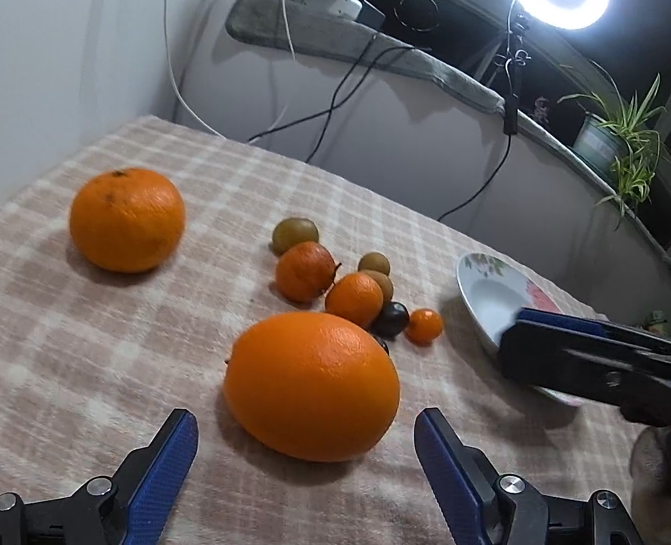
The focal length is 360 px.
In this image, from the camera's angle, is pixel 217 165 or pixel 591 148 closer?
pixel 217 165

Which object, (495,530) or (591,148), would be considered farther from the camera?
(591,148)

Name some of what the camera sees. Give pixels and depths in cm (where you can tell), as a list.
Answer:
- big oval orange (311, 386): 12.2 cm
- rounder orange (127, 220): 16.4 cm
- flowered white plate (482, 295): 32.6 cm
- potted plant (616, 136)
- grey sill (372, 50): 44.8 cm

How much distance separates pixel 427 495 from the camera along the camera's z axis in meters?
0.16

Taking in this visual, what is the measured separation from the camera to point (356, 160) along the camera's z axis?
56.6 centimetres

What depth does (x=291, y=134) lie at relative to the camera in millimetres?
540

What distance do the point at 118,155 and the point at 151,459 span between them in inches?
12.23

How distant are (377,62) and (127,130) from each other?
1.154 feet

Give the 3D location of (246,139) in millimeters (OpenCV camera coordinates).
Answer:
(-139, -221, 542)

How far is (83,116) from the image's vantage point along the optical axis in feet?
0.86

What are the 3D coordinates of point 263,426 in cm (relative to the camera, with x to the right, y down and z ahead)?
(-2.7, 5.8, 12.5)

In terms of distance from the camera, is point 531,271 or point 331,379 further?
point 531,271

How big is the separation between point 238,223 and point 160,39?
306 millimetres

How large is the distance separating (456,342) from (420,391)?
0.07m

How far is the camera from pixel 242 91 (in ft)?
1.62

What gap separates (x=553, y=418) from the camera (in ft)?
0.81

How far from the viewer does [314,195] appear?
35.6cm

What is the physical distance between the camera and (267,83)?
48.8 centimetres
